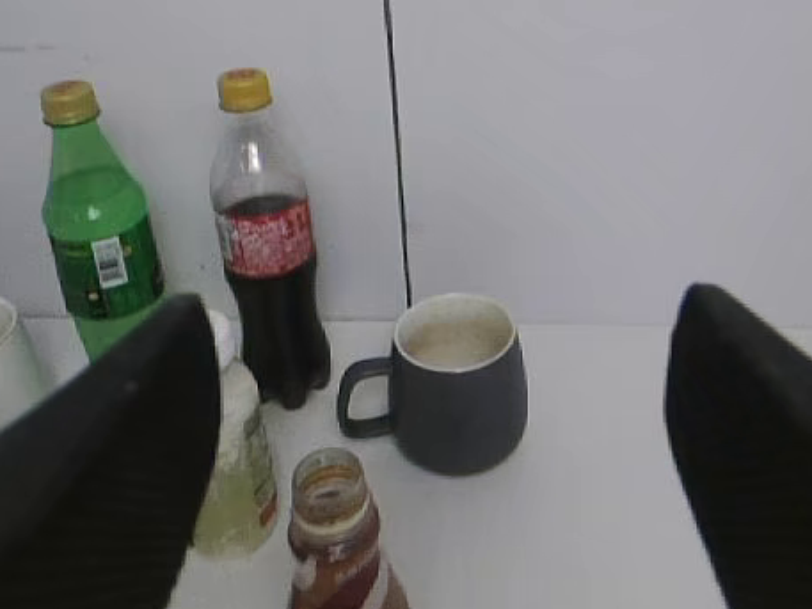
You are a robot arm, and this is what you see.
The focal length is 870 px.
1. Say whether the cup at pixel (469, 421) is left of the gripper.
No
2. Would you say the brown curvy plastic coffee bottle at pixel (347, 592) is left or right of the gripper? Use a full sentence.
In the photo, the brown curvy plastic coffee bottle at pixel (347, 592) is found to the left of the gripper.
3. gripper pushed 83 millimeters where it points... still short of the brown curvy plastic coffee bottle at pixel (347, 592)?
Yes
